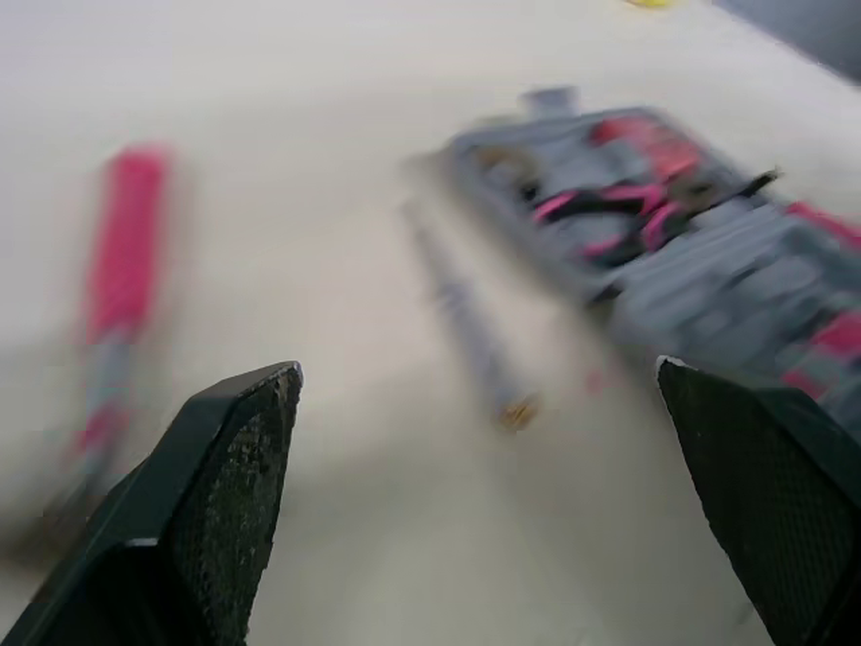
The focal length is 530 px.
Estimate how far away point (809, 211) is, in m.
0.334
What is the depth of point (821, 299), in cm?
28.6
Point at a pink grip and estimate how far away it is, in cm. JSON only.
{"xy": [124, 269], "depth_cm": 18.6}
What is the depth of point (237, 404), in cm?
7.2
